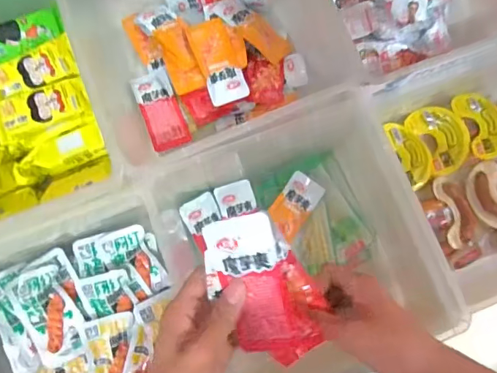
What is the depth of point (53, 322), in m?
0.59
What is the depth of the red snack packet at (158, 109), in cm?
61.5
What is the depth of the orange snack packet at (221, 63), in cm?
60.3
